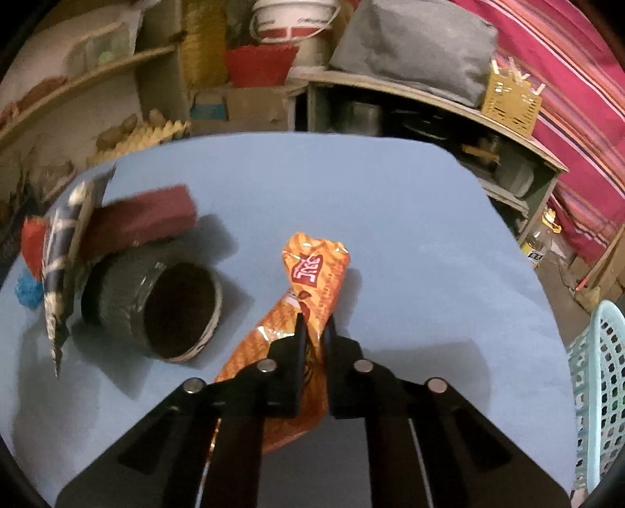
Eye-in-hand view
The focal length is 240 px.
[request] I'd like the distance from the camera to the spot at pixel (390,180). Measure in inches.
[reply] around 10 in
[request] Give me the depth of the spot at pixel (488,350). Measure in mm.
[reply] around 121 mm
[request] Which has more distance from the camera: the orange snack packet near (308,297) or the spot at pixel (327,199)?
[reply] the spot at pixel (327,199)
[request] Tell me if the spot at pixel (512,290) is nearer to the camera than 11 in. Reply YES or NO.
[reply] YES
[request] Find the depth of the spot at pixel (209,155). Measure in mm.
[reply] around 274 mm
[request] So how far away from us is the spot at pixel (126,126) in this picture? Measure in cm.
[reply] around 52 cm
